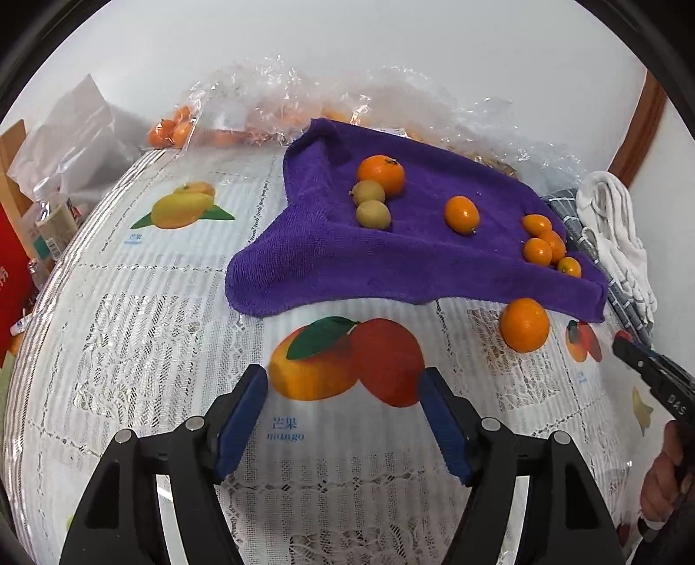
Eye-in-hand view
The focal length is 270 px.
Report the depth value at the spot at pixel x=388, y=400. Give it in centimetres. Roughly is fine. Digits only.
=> 13
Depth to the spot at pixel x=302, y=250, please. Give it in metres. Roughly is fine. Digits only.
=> 0.14
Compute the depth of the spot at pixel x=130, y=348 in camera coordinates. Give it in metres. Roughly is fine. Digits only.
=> 0.11
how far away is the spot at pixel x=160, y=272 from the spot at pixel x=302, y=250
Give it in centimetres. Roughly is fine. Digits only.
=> 10
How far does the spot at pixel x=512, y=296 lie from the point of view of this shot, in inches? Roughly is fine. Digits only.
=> 7
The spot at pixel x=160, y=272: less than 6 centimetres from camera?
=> no
